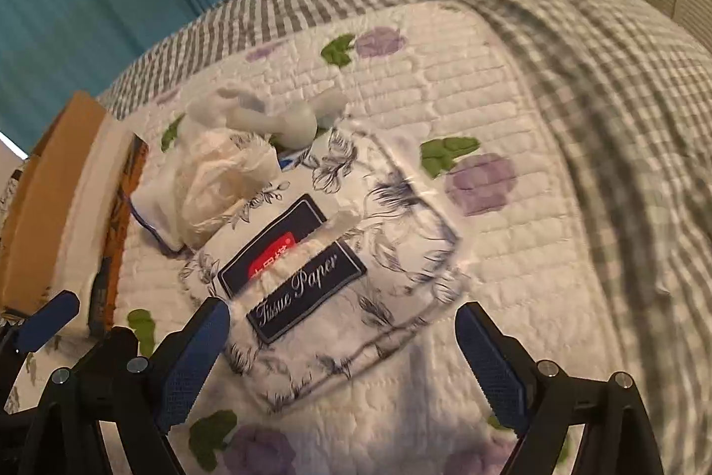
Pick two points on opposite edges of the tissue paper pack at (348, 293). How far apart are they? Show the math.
Actual span ≈ 8.4 cm
Opposite edges: (265, 187), (394, 352)
Span in the image = √((394 − 265)² + (352 − 187)²) = 209 px
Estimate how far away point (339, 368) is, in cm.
11.2
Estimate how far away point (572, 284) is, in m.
0.13
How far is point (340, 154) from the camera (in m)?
0.11
